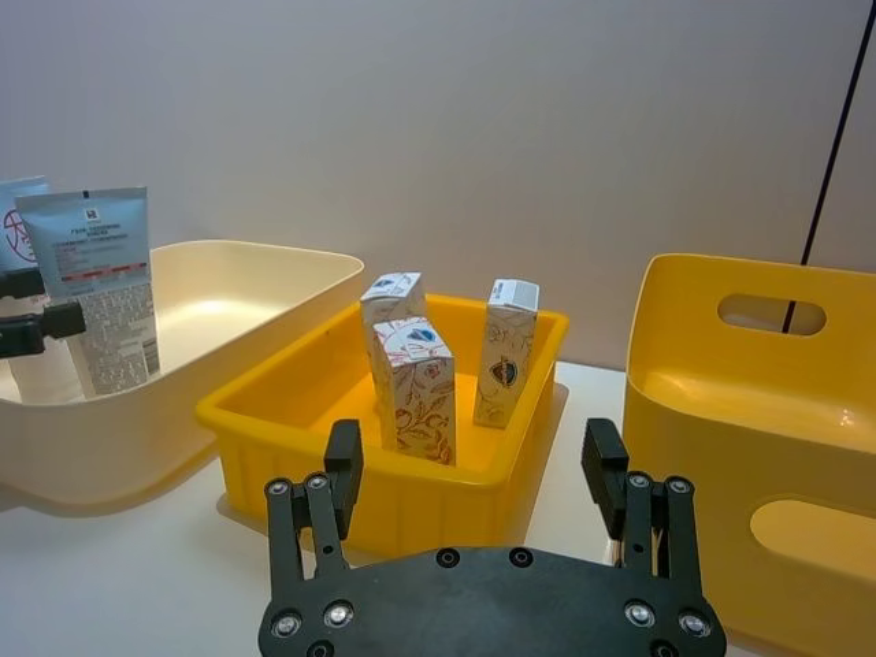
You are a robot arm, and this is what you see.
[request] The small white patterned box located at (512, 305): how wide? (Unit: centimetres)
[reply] It measures about 3.3 centimetres.
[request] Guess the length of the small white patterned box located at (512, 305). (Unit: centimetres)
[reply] About 11.1 centimetres.
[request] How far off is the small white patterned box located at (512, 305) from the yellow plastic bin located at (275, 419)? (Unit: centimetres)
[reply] It comes to 17.9 centimetres.
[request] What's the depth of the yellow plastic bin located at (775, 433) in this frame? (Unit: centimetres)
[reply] 20.0 centimetres.
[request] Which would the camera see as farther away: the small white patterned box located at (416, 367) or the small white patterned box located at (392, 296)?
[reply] I'd go with the small white patterned box located at (392, 296).
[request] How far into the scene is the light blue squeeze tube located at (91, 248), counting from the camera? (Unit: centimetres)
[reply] The depth is 35.1 centimetres.
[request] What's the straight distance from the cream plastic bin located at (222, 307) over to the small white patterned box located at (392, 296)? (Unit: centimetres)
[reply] 33.8 centimetres
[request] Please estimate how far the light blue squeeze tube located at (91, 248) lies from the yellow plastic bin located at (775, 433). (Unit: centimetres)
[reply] About 39.7 centimetres apart.
